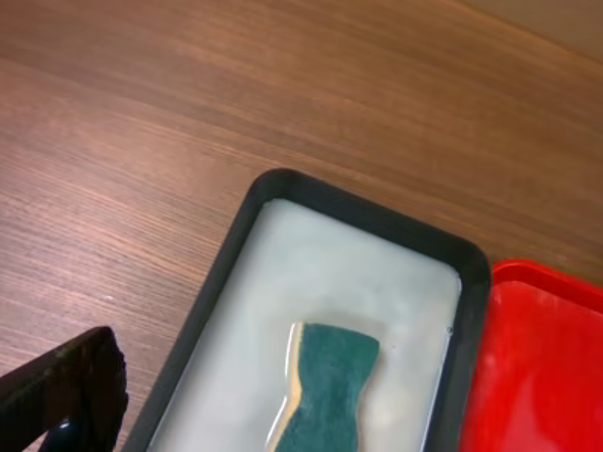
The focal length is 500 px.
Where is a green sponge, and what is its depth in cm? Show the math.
Location: (332, 351)
Edge pixels: (291, 386), (358, 400)
Apparent size = sqrt((358 - 291)^2 + (400 - 386)^2) = 68 px
Actual size: about 4.5 cm
Distance from the camera = focal length * actual size / apparent size = 500 * 4.5 / 68 = 33.1 cm
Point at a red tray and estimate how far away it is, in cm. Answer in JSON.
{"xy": [545, 406], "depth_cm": 36.9}
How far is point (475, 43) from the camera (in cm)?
51.8
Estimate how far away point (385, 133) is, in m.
0.444
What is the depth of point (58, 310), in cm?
32.5
